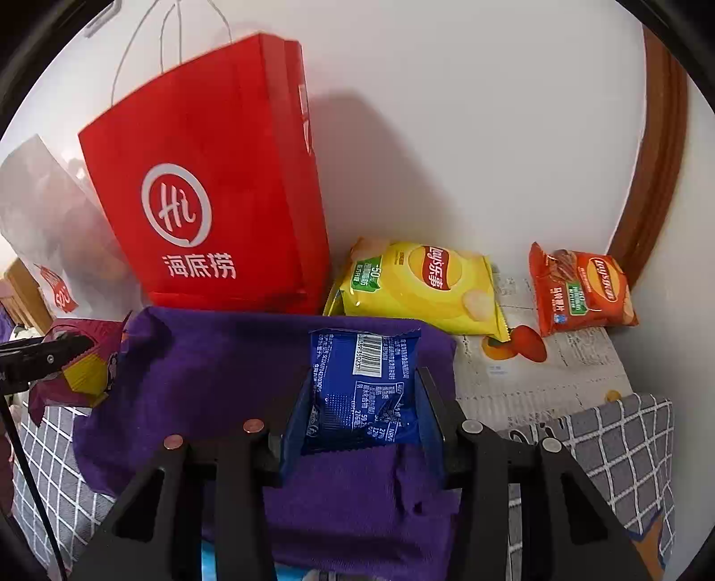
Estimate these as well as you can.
Q1. Quick sanity check: the spot at column 311, row 273 more than 20 inches out from the camera? Return a boolean.
A1. False

Q2. Please report the distance between the lens and the spot at column 577, row 297.
A2. 10.2 inches

Q3. The spot at column 270, row 322 is how far from the camera?
A3. 10.0 inches

Q4. Calculate the distance from the spot at column 189, row 310 to the spot at column 270, row 322.
A4. 4.1 inches

Q5. How much distance separates the camera from the spot at column 215, row 362?
A5. 9.8 inches

Q6. Compute the depth of the spot at column 460, row 388 in camera coordinates.
A6. 9.1 inches

Q7. Tell me if the spot at column 347, row 326 is nearer to the camera than 4.5 inches. Return a boolean.
A7. False

